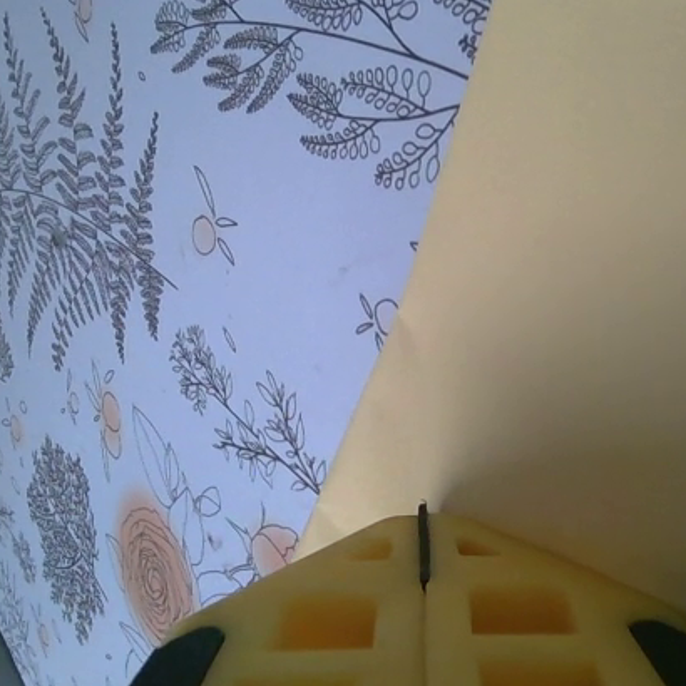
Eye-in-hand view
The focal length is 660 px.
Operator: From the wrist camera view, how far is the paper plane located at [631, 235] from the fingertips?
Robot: 5 cm
